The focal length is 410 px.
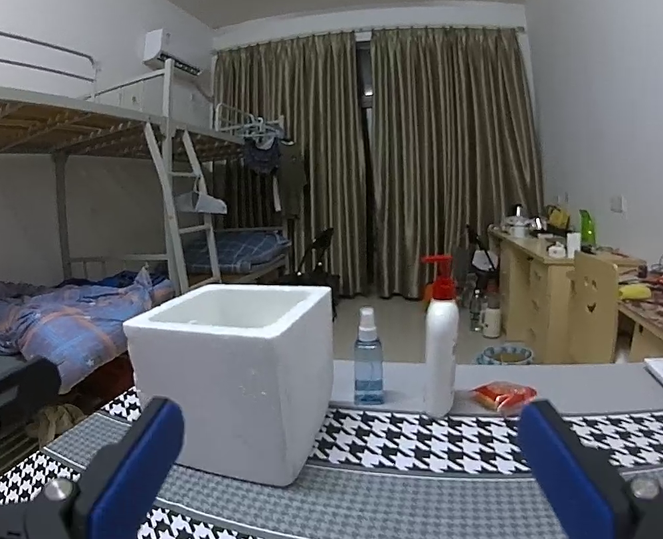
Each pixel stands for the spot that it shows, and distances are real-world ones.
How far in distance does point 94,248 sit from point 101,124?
119.8 cm

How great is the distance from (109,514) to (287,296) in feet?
1.392

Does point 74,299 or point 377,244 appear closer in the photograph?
point 74,299

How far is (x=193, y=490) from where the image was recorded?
0.345 meters

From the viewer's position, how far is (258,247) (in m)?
3.622

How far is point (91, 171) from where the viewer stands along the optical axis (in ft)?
8.521

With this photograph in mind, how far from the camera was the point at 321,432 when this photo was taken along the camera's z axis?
45.7cm

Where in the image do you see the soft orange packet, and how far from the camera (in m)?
[505,393], 0.470 m

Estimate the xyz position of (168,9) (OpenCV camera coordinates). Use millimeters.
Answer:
(-1646, -2594, 3219)

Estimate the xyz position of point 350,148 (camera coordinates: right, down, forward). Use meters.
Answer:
(0.180, -1.195, 3.906)

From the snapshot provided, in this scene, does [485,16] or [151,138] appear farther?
[485,16]

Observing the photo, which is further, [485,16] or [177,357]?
[485,16]

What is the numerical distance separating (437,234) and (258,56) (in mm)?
2695

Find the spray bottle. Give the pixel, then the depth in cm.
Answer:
[368,365], 51.6 cm

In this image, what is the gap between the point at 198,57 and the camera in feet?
12.666

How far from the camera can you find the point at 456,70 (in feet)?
11.612

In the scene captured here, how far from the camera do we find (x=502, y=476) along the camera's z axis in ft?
1.122

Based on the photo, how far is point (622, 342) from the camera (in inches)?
39.23

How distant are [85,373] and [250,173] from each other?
127.46 inches
